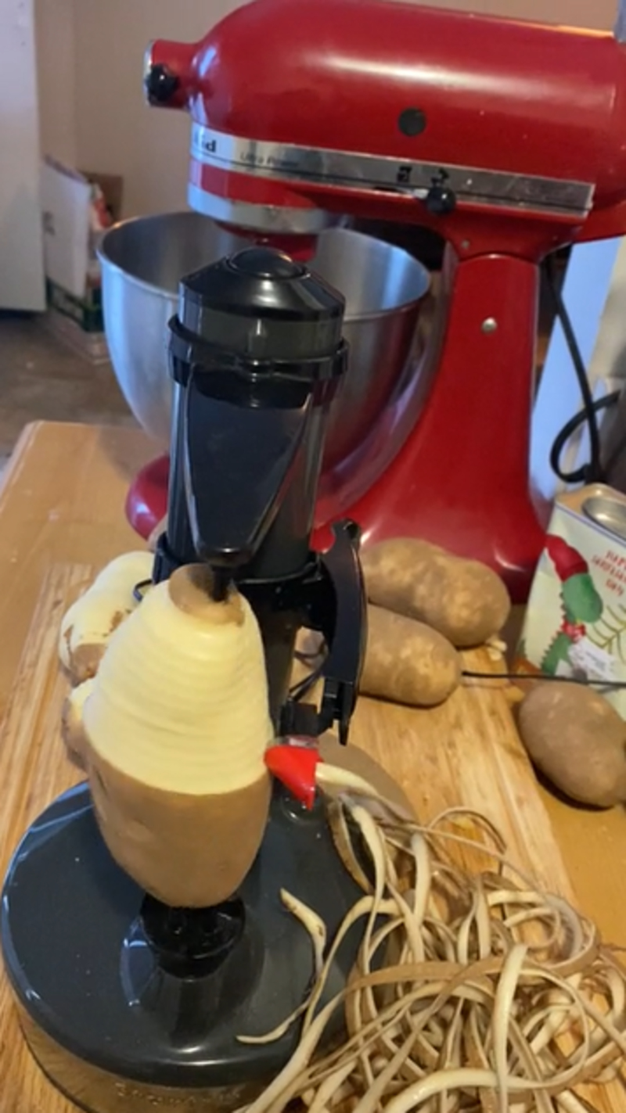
**the chrome band on mixer further than 200 cm from cam**
No

**Less than 40 cm between the lens and the spot at x=167, y=655?**
No

**Check whether the distance from the camera to the cardboard box is below 300 cm.**
Yes

**Estimate the camera's range to the peeled potato seen at x=183, y=742. Roughly is fine.**
Around 61 cm

**dist the cardboard box seen at x=77, y=249 to the peeled potato seen at x=183, y=742? Roughly is fine.**
Around 151 cm

**how far away is the spot at x=424, y=514 from the camera in this shot
Roughly is fine.**
Around 99 cm

**How far is the spot at x=329, y=897 from where the picture was taken? Roughly is fine.**
Around 72 cm

